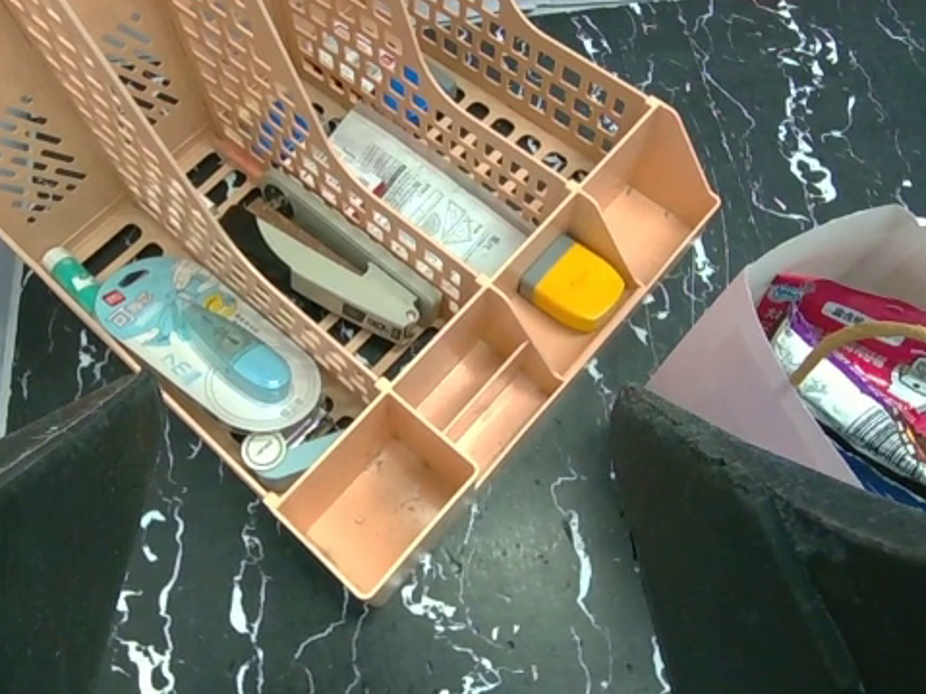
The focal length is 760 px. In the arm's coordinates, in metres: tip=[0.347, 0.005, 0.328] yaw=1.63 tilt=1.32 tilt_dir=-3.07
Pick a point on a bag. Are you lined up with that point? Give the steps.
Bag: at (791, 335)
Going straight down, the gripper lands at: (403, 554)
Offset right in the picture ~ 0.161 m
Offset up in the picture ~ 0.077 m
Picture right, in the arm's axes = (cos(yaw), sin(yaw)) = (cos(1.63), sin(1.63)) = (-0.059, 0.998)
Picture up, in the arm's axes = (-sin(yaw), cos(yaw)) = (-0.998, -0.059)
Move = offset right * picture right + offset up * picture up = 0.161 * (-0.059, 0.998) + 0.077 * (-0.998, -0.059) = (-0.086, 0.156) m
New position = tip + move = (0.347, 0.005) + (-0.086, 0.156) = (0.261, 0.161) m
Distance to move = sqrt((-0.086)**2 + 0.156**2) = 0.178 m
Lined up (within 0.02 m)? 0.178 >= 0.02, so no
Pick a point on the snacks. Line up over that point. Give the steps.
Snacks: at (872, 377)
Going straight down, the gripper lands at: (403, 554)
Offset right in the picture ~ 0.198 m
Offset up in the picture ~ 0.062 m
Picture right, in the arm's axes = (cos(yaw), sin(yaw)) = (cos(1.63), sin(1.63)) = (-0.059, 0.998)
Picture up, in the arm's axes = (-sin(yaw), cos(yaw)) = (-0.998, -0.059)
Move = offset right * picture right + offset up * picture up = 0.198 * (-0.059, 0.998) + 0.062 * (-0.998, -0.059) = (-0.074, 0.194) m
New position = tip + move = (0.347, 0.005) + (-0.074, 0.194) = (0.273, 0.199) m
Distance to move = sqrt((-0.074)**2 + 0.194**2) = 0.208 m
Already lined up (within 0.02 m)? 0.208 >= 0.02, so no
